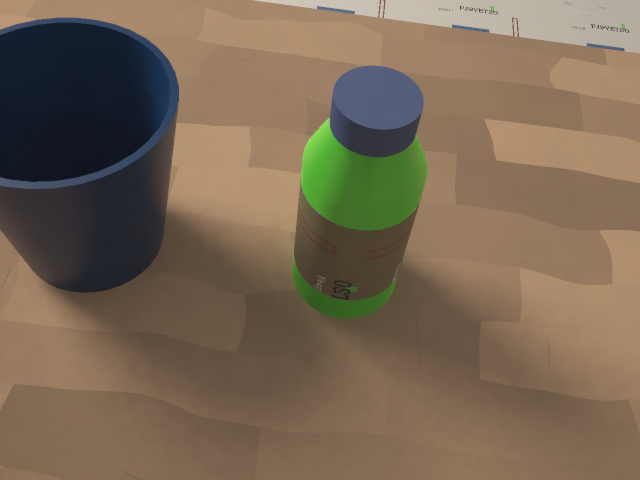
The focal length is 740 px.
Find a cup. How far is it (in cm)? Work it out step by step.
Position in the image: (79, 128)
Edge pixels: (89, 19), (89, 291)
Size in the image = 291 - 19 = 272 px
Actual size: about 10.9 cm
Depth = focal length * actual size / size in the image = 740 * 10.9 / 272 = 29.7 cm
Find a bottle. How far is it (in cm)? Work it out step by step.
Position in the image: (359, 193)
Edge pixels: (301, 175), (417, 208)
Size in the image = sqrt((417 - 301)^2 + (208 - 175)^2) = 121 px
Actual size: about 4.4 cm
Depth = focal length * actual size / size in the image = 740 * 4.4 / 121 = 26.9 cm
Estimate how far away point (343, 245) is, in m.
0.271
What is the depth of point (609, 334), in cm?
31.9
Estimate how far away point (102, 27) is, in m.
0.284
